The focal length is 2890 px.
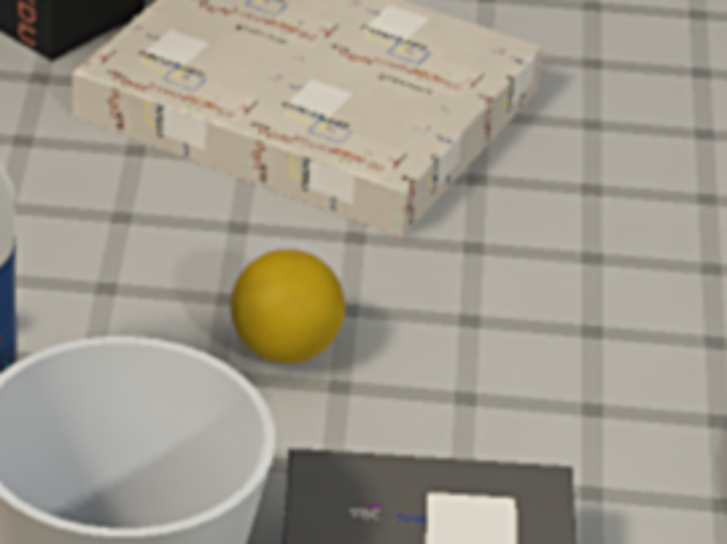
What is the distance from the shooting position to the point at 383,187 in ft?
3.47

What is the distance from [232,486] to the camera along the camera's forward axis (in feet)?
2.90

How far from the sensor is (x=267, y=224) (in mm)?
1068

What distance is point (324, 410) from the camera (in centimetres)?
98.6

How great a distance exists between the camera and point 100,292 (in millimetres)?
1030

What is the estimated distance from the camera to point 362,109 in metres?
1.09

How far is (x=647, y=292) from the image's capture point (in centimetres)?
105.1
